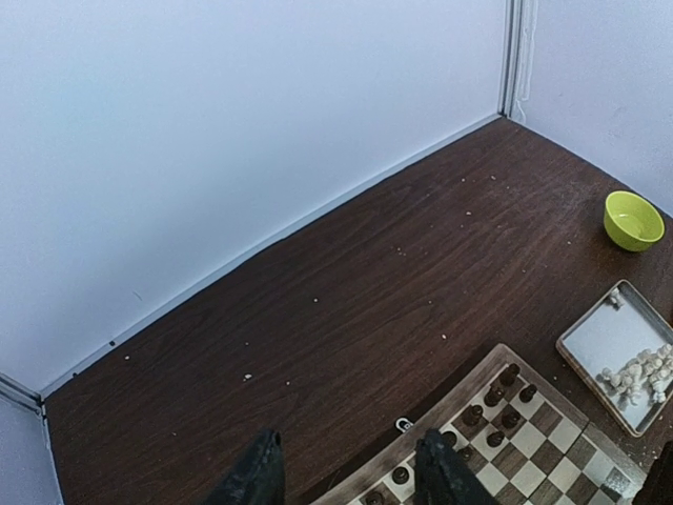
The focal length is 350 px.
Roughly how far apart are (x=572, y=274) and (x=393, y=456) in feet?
1.173

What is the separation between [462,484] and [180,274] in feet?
1.777

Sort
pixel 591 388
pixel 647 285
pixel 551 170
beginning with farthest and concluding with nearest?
pixel 551 170 → pixel 647 285 → pixel 591 388

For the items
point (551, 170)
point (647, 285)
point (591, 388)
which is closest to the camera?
point (591, 388)

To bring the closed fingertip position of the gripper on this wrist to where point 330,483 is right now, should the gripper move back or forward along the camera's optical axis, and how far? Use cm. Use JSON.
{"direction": "forward", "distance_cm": 23.8}

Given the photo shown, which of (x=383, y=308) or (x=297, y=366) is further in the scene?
(x=383, y=308)

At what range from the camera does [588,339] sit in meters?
0.381

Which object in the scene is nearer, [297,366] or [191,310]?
[297,366]

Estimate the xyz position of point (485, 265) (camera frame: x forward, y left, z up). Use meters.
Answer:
(0.480, -0.199, -0.004)

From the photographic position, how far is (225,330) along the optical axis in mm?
471

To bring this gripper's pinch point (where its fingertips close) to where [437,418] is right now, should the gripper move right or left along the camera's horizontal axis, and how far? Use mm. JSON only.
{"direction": "right", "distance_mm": 96}

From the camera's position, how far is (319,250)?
1.776ft

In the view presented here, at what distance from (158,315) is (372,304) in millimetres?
345

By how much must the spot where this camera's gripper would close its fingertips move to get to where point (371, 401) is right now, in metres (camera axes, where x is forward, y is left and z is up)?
(0.292, -0.029, -0.106)

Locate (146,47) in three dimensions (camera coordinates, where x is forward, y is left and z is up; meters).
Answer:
(0.307, 0.226, 0.243)

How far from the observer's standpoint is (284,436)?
1.217ft

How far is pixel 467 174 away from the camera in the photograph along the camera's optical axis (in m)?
0.610

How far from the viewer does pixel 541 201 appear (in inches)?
21.38

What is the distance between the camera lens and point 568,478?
0.267 meters

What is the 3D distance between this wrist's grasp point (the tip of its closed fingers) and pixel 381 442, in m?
0.299

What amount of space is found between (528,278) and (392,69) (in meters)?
0.394

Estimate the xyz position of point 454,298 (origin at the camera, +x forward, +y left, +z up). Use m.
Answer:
(0.455, -0.145, -0.047)

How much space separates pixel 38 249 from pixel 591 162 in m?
1.032

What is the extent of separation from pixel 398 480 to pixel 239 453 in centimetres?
18.6

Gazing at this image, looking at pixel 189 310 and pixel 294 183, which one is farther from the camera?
pixel 294 183

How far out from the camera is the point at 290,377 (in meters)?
0.418

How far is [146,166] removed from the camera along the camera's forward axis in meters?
0.397
